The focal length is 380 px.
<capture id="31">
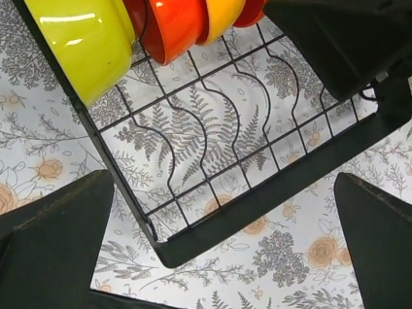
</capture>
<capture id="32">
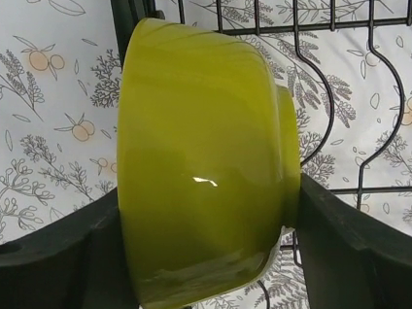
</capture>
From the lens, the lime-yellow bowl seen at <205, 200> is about 4.1 inches away.
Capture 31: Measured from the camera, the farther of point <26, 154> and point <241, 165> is point <241, 165>.
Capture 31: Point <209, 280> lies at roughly 16.7 inches from the camera.
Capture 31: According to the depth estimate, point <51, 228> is 4.1 inches from the camera.
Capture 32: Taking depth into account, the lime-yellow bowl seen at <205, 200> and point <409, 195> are 7.0 inches apart.
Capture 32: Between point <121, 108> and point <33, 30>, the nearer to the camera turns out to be point <121, 108>.
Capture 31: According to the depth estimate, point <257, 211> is 13.6 inches from the camera.
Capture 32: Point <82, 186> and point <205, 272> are 6.4 inches apart.
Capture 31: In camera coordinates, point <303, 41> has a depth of 9.2 inches.
